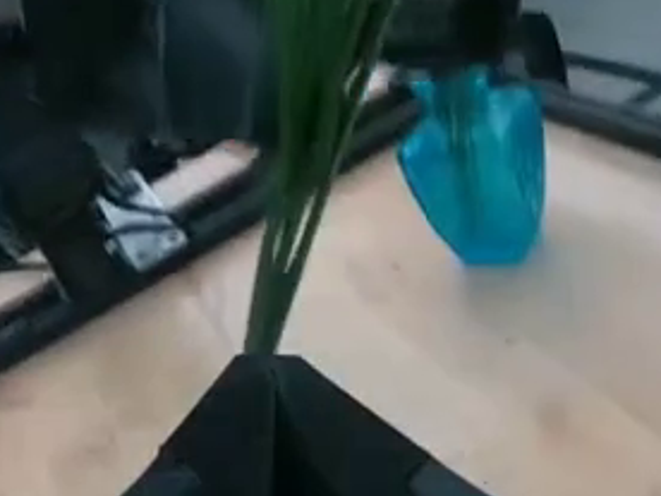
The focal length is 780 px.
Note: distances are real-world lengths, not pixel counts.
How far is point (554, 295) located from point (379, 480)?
16.53 inches

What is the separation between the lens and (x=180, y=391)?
0.508 m

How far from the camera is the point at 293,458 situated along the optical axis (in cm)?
8.4

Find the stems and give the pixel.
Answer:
(274,295)

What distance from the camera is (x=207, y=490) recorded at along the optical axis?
6.5 cm

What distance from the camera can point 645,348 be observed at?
0.421m

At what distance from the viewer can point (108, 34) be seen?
155 mm

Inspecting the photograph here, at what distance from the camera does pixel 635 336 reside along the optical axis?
42.9 cm

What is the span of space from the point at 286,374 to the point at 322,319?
426 mm

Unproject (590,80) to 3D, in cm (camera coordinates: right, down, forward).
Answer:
(77.9, -51.5, 254.2)

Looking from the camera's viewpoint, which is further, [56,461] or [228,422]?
[56,461]

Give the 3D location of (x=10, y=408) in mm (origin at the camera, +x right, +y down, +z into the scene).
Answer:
(-242, 122, 557)

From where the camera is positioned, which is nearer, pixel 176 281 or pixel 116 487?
pixel 116 487

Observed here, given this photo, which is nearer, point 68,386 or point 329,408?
point 329,408

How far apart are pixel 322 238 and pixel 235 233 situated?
87 millimetres

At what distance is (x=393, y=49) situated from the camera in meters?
0.217

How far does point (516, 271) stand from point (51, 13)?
39.4 centimetres

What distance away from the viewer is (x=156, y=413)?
49.8 centimetres
